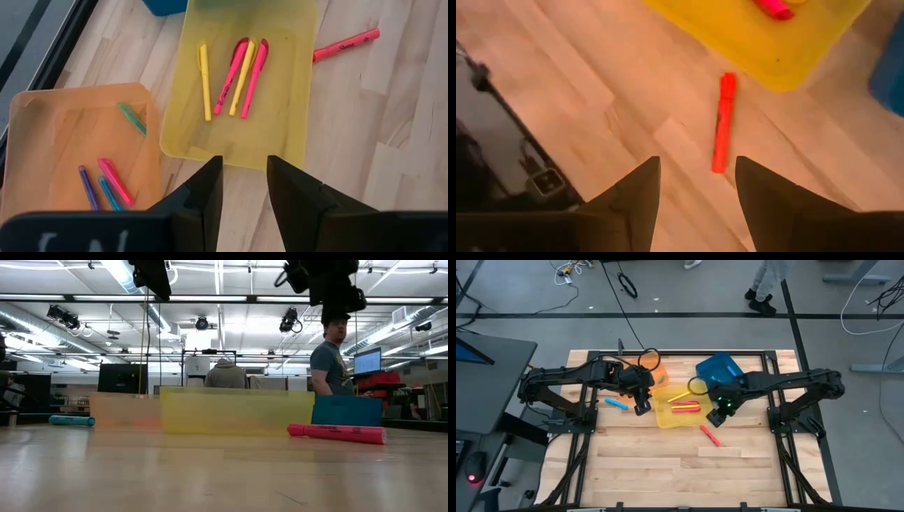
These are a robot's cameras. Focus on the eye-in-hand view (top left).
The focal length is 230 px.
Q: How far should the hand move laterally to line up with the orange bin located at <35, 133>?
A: Left 296 mm
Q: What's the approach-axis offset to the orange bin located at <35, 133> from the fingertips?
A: About 215 mm
